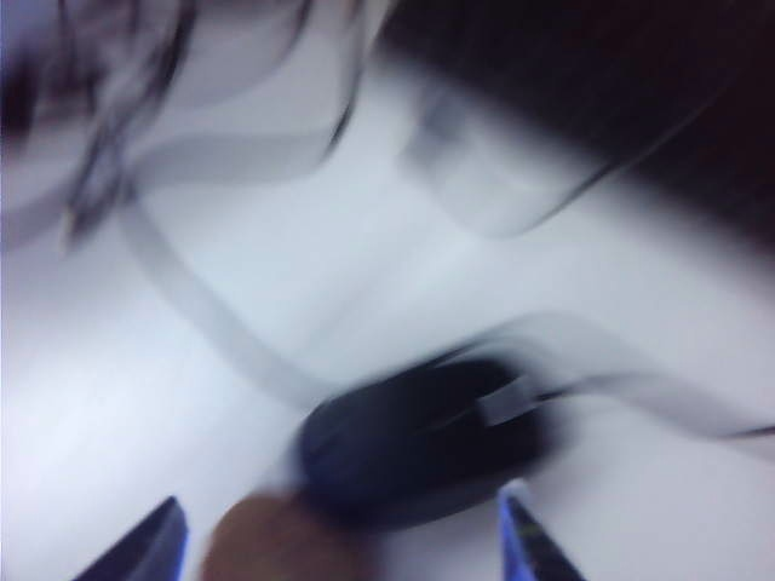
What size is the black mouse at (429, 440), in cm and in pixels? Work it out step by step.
True size: about 11.1 cm
Edges: (304, 489), (537, 399)
Size in the image = sqrt((537 - 304)^2 + (489 - 399)^2) = 250 px
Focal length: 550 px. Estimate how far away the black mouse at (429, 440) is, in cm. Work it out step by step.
Distance from the camera = focal length * true size / size in the image = 550 * 11.1 / 250 = 24.4 cm
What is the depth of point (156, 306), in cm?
30.7
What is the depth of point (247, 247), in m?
0.32
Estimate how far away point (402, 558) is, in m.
0.25
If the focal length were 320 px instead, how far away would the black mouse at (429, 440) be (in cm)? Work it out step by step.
Distance from the camera = focal length * true size / size in the image = 320 * 11.1 / 250 = 14.2 cm
